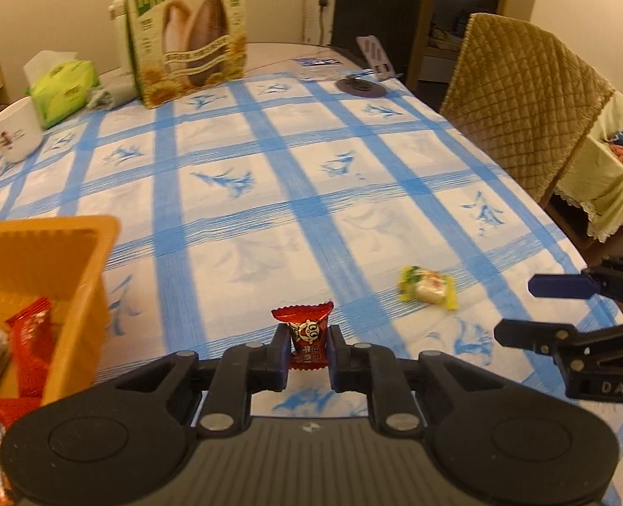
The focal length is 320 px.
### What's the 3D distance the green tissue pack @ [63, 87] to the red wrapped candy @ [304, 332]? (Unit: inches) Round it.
23 inches

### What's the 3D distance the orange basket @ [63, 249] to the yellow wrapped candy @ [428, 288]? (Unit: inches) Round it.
10 inches

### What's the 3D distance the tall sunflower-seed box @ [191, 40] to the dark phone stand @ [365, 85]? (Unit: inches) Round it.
11 inches

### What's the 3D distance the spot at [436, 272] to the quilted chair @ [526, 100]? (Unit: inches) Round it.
27 inches

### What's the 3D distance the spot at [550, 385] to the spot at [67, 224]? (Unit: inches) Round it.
14 inches

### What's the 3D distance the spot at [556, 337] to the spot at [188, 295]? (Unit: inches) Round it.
9 inches

